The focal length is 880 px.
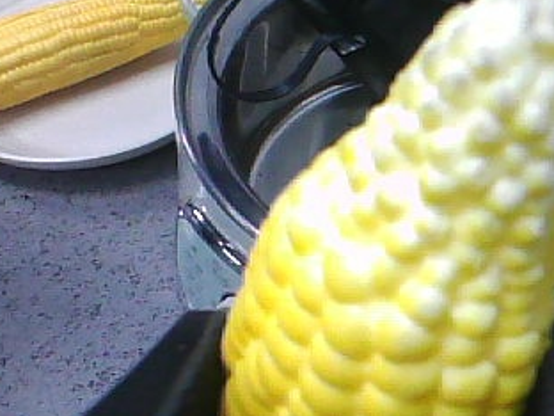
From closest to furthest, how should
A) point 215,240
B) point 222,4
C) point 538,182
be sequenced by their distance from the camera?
1. point 538,182
2. point 215,240
3. point 222,4

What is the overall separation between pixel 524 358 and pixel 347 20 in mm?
246

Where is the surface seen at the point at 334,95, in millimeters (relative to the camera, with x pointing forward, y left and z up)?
(474, -31, 61)

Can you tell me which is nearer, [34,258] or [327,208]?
[327,208]

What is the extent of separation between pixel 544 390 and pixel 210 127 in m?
0.272

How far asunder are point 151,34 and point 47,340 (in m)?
0.192

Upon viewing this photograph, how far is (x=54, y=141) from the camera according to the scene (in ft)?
1.712

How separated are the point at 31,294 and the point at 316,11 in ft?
0.736

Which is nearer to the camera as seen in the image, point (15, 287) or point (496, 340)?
point (496, 340)

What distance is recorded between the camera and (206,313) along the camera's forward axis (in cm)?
11.9

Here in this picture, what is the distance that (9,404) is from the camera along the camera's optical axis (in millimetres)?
427

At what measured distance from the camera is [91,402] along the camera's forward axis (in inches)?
16.80

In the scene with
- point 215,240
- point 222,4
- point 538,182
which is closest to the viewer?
point 538,182

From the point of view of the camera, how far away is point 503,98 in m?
0.084

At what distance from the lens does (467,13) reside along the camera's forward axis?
8.7 centimetres

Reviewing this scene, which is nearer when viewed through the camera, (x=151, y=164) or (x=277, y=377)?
(x=277, y=377)

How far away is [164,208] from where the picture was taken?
49.4cm

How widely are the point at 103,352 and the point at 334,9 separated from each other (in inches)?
8.32

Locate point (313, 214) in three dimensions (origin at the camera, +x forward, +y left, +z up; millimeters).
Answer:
(99, -4, -1)

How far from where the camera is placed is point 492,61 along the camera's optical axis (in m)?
0.083

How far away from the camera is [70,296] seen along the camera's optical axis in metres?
0.463

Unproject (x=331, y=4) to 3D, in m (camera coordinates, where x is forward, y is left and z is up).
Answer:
(0.324, -0.020, 0.076)

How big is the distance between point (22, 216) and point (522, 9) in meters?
0.444
